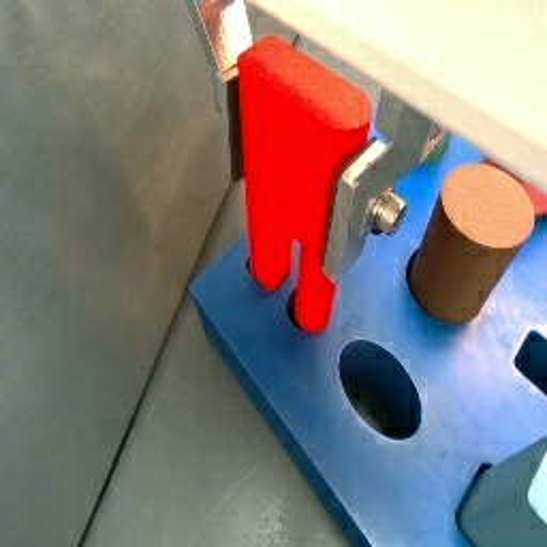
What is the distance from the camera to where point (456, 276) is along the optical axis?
0.161m

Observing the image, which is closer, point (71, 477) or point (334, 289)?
point (334, 289)

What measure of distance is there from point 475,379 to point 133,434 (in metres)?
0.205

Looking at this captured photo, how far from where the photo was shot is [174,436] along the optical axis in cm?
21.8

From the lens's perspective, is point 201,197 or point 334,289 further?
point 201,197

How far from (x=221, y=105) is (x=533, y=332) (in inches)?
7.24

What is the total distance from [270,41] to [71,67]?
0.168 m

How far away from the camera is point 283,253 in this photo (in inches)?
6.81

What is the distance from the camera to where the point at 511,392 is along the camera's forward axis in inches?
6.50

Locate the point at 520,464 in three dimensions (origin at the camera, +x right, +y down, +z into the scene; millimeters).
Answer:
(92, 51, 120)

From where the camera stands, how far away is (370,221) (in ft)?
0.395

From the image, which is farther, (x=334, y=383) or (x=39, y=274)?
(x=39, y=274)

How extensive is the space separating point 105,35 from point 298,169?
0.668 ft

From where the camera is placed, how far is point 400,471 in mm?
154

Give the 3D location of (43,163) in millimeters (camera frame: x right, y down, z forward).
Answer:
(-138, -52, 205)

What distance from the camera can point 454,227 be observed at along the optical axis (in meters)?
0.150

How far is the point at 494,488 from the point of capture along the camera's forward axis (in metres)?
0.127
